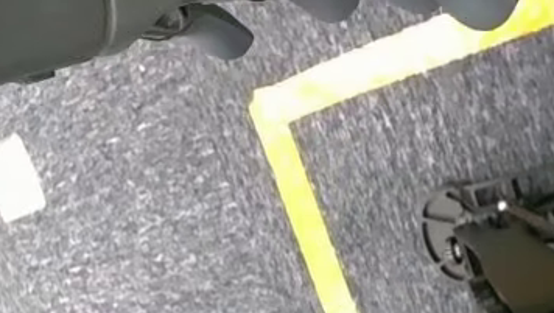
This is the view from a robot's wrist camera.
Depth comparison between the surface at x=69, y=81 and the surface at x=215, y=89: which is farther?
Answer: Of the surface at x=69, y=81 and the surface at x=215, y=89, the more remote from the camera is the surface at x=69, y=81.
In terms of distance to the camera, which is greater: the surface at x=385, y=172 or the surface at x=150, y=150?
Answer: Seen from the camera, of the surface at x=385, y=172 and the surface at x=150, y=150 the further one is the surface at x=150, y=150.
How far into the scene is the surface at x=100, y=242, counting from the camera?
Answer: The surface at x=100, y=242 is at a depth of 0.820 m.
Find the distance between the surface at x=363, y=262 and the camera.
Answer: The surface at x=363, y=262 lies at roughly 0.632 m from the camera.
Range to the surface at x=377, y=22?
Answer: The distance from the camera to the surface at x=377, y=22 is 0.565 m.
